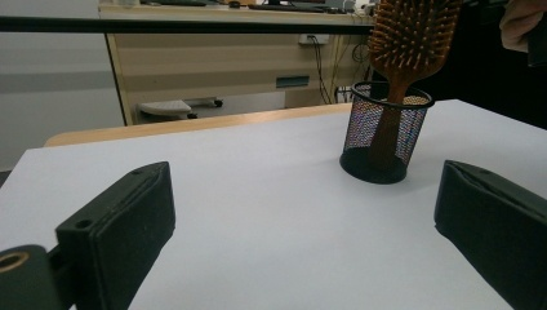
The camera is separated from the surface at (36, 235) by 22.6 centimetres.
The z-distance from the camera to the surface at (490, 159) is 39.2 centimetres.
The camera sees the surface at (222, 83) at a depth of 145.9 centimetres.
